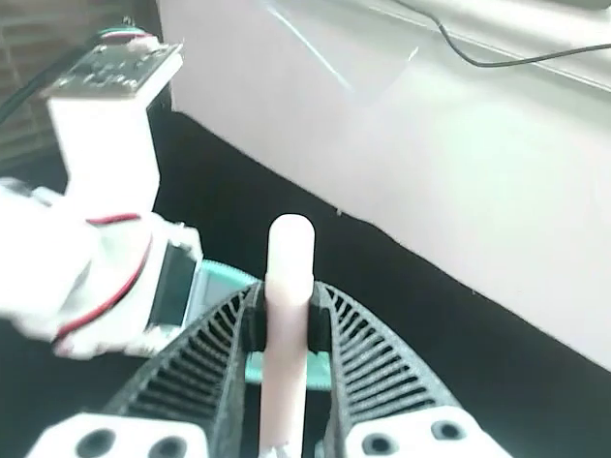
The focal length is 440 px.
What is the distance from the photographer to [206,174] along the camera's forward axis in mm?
585

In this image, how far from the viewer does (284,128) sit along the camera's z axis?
1.796 feet

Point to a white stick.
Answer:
[289, 252]

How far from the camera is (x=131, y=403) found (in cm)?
8.2

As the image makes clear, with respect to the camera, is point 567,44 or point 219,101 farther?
point 219,101

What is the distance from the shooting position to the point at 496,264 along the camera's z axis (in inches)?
17.13

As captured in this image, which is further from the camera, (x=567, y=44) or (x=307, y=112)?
(x=307, y=112)

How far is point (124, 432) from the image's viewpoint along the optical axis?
0.07 meters

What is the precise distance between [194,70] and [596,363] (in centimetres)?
59.4

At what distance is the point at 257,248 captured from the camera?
1.616 ft

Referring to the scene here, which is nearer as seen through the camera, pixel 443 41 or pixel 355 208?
pixel 443 41

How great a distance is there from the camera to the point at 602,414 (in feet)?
1.23

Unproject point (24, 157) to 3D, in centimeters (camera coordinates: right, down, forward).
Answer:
(-36.7, -9.4, 58.4)

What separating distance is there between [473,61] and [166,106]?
50.0 cm

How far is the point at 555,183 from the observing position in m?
0.36

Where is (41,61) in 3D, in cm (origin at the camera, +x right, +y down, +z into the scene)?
(-32.6, -20.7, 54.8)

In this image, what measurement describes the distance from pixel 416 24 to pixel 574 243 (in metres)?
0.23

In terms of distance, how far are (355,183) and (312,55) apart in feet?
0.49
